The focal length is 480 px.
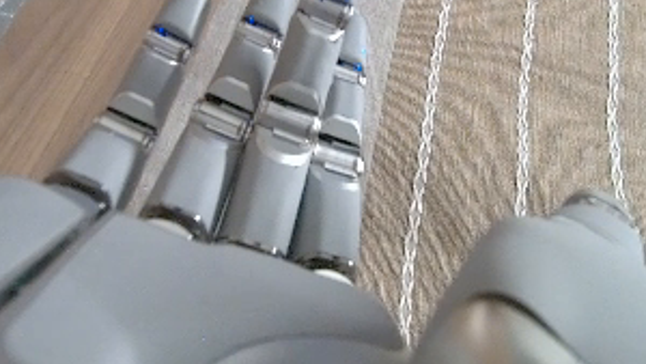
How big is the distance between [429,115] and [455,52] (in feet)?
0.291

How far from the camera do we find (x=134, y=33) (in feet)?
1.263

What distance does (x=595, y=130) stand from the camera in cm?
54.6

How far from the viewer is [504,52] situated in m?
0.569

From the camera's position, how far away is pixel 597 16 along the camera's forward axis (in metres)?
0.594

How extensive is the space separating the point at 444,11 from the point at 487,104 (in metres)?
0.124

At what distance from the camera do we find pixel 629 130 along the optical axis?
550 millimetres

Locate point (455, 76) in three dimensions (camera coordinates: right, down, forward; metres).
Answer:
(0.155, -0.116, 0.553)

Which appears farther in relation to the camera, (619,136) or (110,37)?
(619,136)

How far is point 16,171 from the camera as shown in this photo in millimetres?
294

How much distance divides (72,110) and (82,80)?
0.021m

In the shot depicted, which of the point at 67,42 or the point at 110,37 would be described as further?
the point at 110,37

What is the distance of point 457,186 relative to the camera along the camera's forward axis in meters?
0.511

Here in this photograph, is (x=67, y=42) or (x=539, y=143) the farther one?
(x=539, y=143)

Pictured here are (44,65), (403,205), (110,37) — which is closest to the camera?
(44,65)

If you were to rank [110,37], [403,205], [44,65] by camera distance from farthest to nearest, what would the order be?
1. [403,205]
2. [110,37]
3. [44,65]

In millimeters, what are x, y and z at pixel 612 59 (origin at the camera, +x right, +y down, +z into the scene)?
(354, -141, 577)

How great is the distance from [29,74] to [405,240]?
13.95 inches

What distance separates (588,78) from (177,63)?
570mm

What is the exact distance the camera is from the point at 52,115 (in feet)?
1.022

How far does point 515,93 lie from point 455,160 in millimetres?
114

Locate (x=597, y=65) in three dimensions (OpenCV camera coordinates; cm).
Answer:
(33.3, -13.2, 57.2)

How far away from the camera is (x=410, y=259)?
48.8 cm
